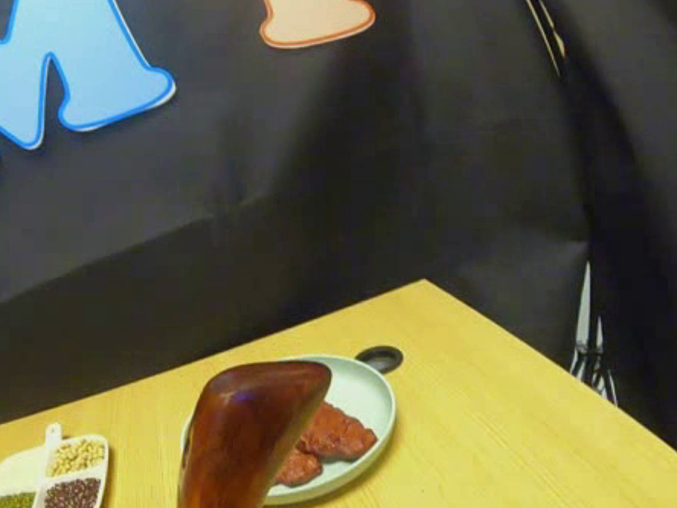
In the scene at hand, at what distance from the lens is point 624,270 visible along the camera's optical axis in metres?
0.667

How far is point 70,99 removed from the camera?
51.2cm

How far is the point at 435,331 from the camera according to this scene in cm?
57.9

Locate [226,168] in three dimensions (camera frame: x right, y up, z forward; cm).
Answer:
(-13.5, 12.4, 59.9)

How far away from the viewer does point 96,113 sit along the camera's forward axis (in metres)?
0.528

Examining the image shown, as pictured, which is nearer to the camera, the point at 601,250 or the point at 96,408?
the point at 96,408

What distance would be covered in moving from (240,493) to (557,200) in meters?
0.778

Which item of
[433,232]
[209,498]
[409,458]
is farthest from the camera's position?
[433,232]

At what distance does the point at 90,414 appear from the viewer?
54.3 centimetres

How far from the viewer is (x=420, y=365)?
51.7cm

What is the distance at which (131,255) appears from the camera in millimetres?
576

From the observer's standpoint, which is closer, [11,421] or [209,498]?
[209,498]

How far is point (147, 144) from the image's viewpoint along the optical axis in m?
0.558

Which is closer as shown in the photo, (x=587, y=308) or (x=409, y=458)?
(x=409, y=458)

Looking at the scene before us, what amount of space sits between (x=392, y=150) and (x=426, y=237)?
0.148 meters

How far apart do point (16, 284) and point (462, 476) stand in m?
0.566

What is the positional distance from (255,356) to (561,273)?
54.0 centimetres

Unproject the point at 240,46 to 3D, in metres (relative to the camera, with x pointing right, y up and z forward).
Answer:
(-0.107, 0.307, 0.576)

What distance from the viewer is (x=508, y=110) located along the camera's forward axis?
2.251 ft

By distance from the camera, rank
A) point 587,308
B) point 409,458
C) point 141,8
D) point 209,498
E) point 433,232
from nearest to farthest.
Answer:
point 209,498
point 409,458
point 141,8
point 433,232
point 587,308

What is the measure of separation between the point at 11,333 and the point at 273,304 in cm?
36.1

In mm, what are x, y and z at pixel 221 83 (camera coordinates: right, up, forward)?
(-132, 249, 577)

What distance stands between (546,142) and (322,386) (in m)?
0.738
